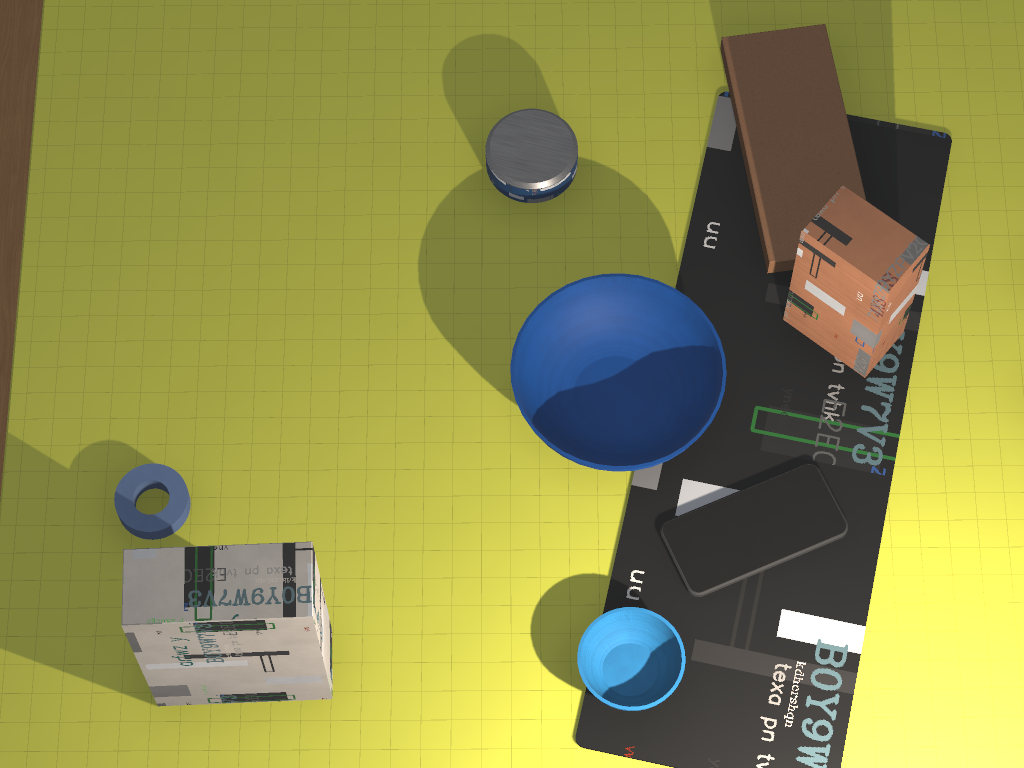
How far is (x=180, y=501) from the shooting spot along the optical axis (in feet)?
7.234

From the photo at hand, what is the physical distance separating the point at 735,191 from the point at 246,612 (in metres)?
0.666

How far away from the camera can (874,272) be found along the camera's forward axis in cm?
211.7

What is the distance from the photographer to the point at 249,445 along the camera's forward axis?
2247 millimetres

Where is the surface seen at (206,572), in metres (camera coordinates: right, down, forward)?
(-0.237, 0.147, 1.974)

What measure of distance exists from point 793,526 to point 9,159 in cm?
149.9

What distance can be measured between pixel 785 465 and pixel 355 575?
0.389 metres

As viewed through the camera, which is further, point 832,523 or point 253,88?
point 253,88

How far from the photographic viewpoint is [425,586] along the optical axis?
2.191 metres

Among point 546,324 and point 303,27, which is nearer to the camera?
point 546,324

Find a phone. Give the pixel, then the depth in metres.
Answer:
(753, 529), 2.198 metres

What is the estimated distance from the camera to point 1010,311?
7.531ft

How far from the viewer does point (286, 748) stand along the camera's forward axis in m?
2.132

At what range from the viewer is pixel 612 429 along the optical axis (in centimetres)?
224.3

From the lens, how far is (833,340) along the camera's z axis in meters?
2.251

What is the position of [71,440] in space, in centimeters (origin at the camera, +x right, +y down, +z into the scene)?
(-39.0, 5.0, 225.0)

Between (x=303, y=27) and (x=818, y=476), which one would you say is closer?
(x=818, y=476)

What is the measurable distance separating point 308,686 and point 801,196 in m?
0.639
